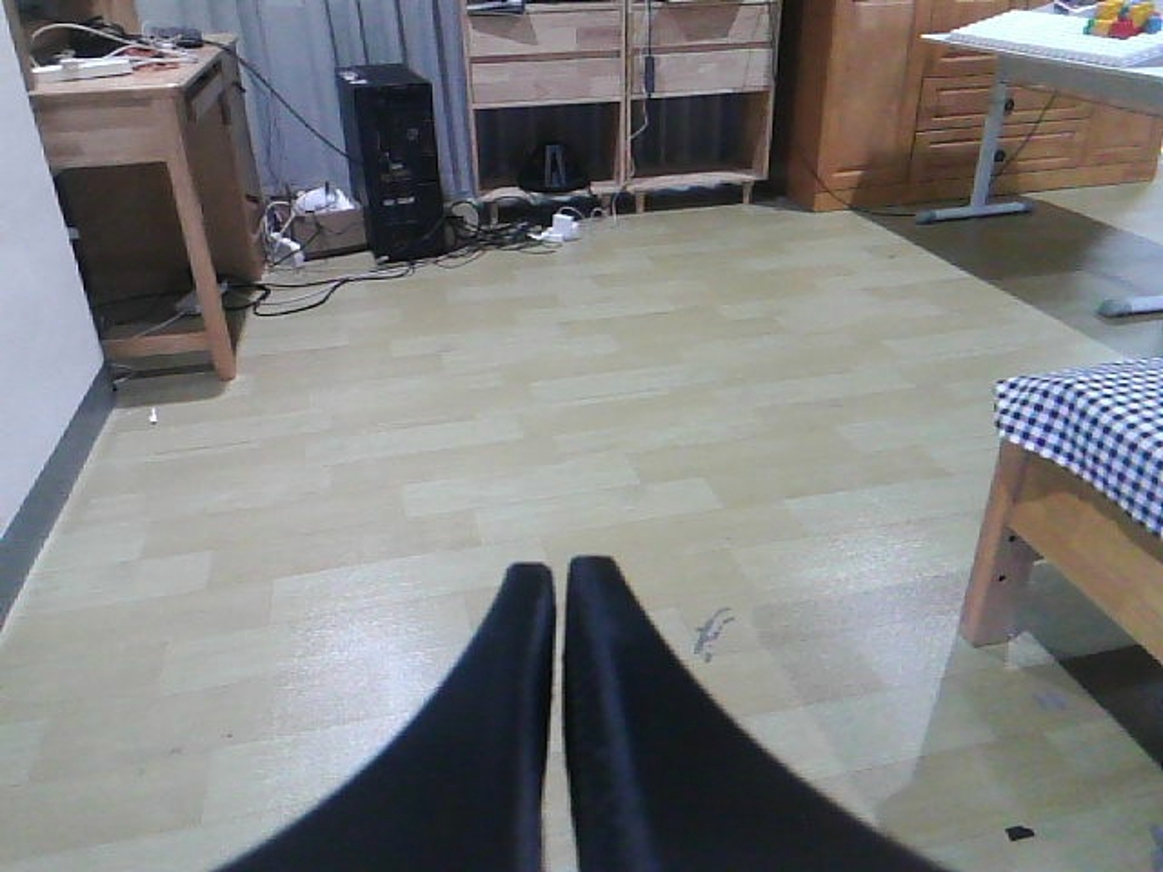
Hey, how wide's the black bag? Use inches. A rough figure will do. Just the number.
10

